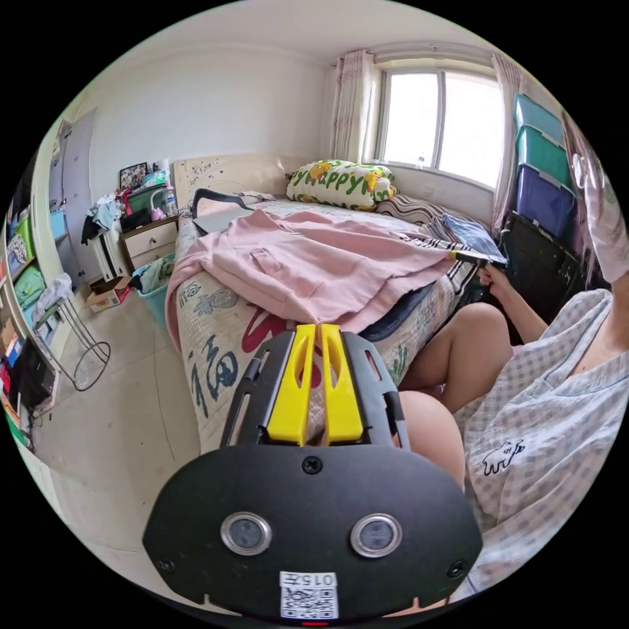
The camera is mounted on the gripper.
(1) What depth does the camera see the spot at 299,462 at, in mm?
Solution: I'd say 46 mm.
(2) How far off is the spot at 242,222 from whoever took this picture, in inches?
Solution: About 26.4 in.
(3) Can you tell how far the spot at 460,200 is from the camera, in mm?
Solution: The depth is 1203 mm.
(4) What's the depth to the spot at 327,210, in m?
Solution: Roughly 1.300 m from the viewpoint.
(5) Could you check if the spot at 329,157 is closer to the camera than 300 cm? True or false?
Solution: true
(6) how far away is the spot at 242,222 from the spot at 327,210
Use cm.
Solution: About 87.1 cm.
